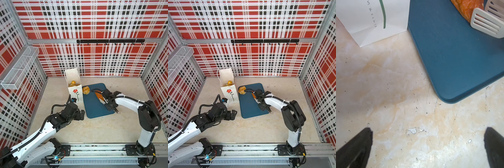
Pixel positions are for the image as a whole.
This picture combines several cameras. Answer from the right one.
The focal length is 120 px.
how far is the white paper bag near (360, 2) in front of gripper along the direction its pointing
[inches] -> Approx. 4.5 in.
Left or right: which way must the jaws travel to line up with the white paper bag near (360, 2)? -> The white paper bag near (360, 2)? left.
